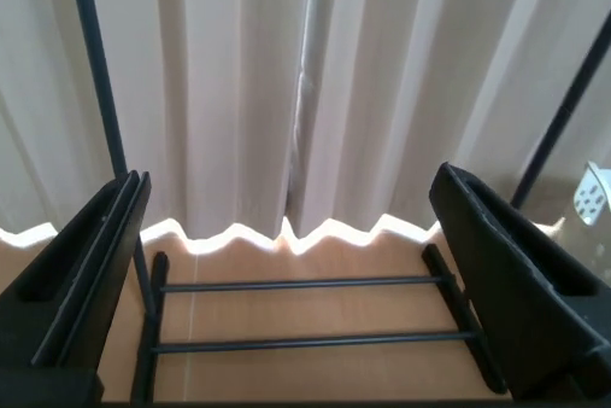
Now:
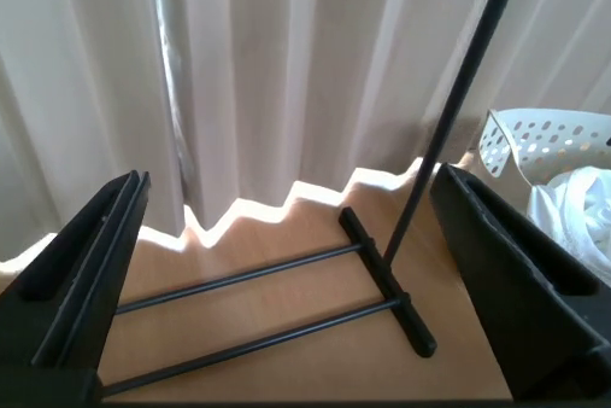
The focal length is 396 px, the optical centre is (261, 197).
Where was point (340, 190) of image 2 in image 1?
[426, 228]
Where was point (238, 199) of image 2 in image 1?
[329, 219]
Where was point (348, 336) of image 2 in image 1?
[419, 355]
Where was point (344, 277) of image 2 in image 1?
[420, 303]
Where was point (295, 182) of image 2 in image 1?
[384, 215]
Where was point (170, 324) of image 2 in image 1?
[256, 308]
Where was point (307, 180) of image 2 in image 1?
[396, 214]
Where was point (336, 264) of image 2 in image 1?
[415, 291]
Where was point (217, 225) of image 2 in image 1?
[308, 237]
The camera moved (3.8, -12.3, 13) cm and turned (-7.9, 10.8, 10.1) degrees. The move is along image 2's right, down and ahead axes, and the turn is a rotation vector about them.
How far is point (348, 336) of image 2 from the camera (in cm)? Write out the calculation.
In image 1: (419, 355)
Lens distortion: small
With the camera's turn undone = (419, 355) rotated by (7.9, -10.8, -10.1) degrees = (352, 267)
Parallax in y = 267 - 336 = -69 px
Pixels from centre = 267 - 197 = 70 px
Depth = (focal length * move down - pixels from centre * move ahead) / parallax = (396 * (-12.3) - 70 * 13) / (-69) = (-4870.8 - 910) / (-69) = -5780.8 / (-69) = 83.8 cm
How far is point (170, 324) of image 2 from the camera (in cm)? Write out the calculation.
In image 1: (256, 308)
Lens distortion: small
With the camera's turn undone = (256, 308) rotated by (7.9, -10.8, -10.1) degrees = (197, 258)
Parallax in y = 258 - 324 = -66 px
Pixels from centre = 258 - 197 = 61 px
Depth = (focal length * move down - pixels from centre * move ahead) / parallax = (396 * (-12.3) - 61 * 13) / (-66) = (-4870.8 - 793) / (-66) = -5663.8 / (-66) = 85.8 cm
